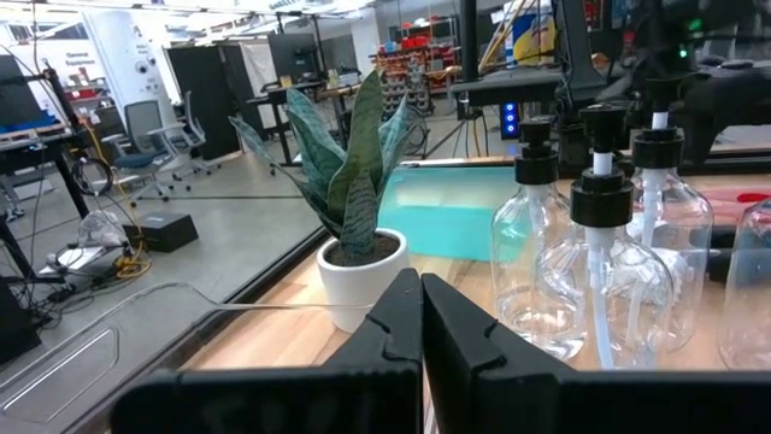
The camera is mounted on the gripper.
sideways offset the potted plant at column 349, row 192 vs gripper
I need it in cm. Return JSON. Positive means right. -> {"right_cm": -5}
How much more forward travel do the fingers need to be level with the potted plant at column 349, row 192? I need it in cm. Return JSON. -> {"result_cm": 26}
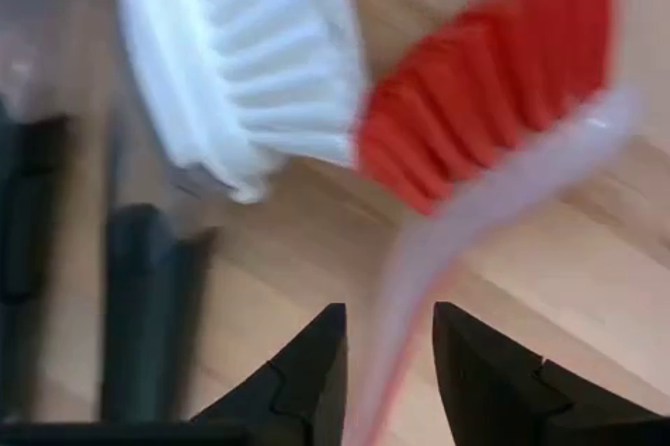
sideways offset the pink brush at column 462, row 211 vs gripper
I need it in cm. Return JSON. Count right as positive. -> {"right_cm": 2}
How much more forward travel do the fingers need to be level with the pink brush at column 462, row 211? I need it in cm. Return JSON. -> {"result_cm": 3}
